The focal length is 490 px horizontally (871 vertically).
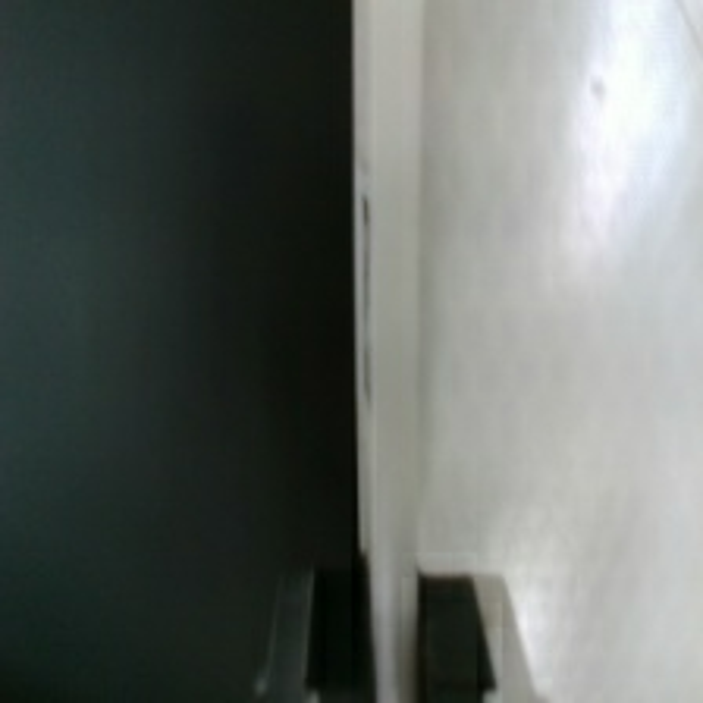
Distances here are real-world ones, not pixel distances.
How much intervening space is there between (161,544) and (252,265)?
4.9 cm

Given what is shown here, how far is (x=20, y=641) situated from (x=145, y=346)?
61mm

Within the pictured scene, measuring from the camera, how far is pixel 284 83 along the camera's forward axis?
11.7 cm

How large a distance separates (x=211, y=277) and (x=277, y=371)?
0.021 metres

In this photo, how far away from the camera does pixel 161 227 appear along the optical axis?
0.120m

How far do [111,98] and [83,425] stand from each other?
0.047 metres

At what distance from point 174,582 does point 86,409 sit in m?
0.034

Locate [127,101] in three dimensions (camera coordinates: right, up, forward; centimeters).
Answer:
(-5.4, 3.2, 11.7)

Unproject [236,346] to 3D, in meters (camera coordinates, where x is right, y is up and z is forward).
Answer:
(-0.030, 0.000, 0.125)

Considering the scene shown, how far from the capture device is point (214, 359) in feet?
0.410

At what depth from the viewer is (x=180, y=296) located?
12.3 cm

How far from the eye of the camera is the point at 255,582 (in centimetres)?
13.3

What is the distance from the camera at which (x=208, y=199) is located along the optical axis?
120 millimetres

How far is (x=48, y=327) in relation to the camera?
12.4 centimetres

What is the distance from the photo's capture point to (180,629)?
13.5 centimetres

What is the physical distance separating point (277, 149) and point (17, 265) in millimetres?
66

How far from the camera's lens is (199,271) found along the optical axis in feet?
0.400

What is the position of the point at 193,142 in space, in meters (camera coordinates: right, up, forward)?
(-0.039, 0.027, 0.118)
